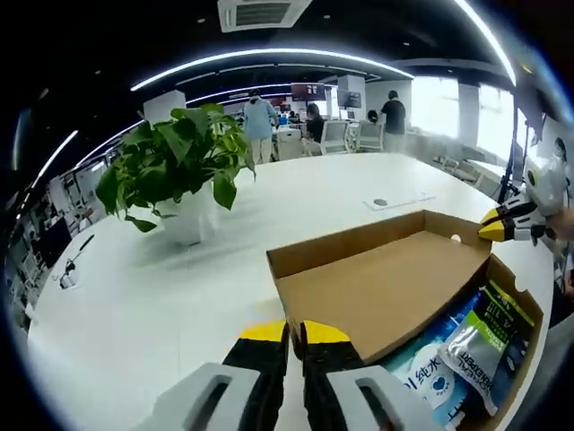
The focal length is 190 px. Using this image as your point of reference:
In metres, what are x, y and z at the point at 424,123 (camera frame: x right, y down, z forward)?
(3.235, -2.801, 3.317)

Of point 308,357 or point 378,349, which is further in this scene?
point 378,349

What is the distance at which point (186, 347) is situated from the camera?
0.643ft

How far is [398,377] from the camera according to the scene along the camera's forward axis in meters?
0.125

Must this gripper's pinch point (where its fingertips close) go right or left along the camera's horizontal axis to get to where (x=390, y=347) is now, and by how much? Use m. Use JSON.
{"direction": "right", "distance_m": 0.076}

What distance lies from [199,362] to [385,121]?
3.544 metres

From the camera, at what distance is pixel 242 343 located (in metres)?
0.078

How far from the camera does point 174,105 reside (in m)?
3.336

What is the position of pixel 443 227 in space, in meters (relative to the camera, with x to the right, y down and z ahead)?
(0.258, -0.013, 0.258)

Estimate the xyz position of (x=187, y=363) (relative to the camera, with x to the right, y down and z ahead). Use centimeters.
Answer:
(-14.2, 16.9, 17.6)

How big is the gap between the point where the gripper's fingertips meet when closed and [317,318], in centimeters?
5.4

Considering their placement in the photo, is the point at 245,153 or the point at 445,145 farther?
the point at 445,145

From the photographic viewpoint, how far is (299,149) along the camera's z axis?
277.5cm

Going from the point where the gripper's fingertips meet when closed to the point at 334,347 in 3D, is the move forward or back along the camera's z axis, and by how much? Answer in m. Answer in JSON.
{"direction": "back", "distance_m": 0.048}

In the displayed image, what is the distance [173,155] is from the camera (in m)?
0.232

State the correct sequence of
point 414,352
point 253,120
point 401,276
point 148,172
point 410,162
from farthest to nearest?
point 253,120 > point 410,162 > point 148,172 > point 401,276 > point 414,352

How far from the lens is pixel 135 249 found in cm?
39.0

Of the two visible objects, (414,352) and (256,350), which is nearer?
(256,350)

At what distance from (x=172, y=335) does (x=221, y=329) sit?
0.274 ft

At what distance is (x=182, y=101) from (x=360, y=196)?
19.389 ft

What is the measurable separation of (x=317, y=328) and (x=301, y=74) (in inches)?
264.55

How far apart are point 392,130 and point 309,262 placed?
11.450ft

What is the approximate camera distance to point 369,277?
20.8cm

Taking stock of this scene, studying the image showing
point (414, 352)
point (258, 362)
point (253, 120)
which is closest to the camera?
point (258, 362)

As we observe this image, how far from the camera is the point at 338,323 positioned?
15.3 cm

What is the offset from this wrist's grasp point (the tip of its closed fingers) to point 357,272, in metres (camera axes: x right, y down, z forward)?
(0.078, -0.004, 0.097)

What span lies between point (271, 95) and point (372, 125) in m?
4.134
